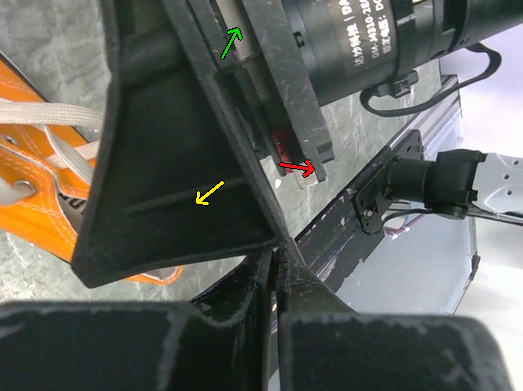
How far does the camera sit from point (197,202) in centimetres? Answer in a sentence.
Seen from the camera, point (197,202) lies at a depth of 11.3 centimeters.

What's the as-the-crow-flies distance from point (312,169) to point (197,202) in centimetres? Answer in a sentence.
A straight line from point (312,169) to point (197,202) would be 3.8 centimeters long.

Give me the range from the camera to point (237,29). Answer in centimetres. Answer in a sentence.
Point (237,29) lies at roughly 9.7 centimeters from the camera.

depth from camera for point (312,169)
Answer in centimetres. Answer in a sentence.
In this image, the depth of point (312,169) is roughly 11.6 centimeters.

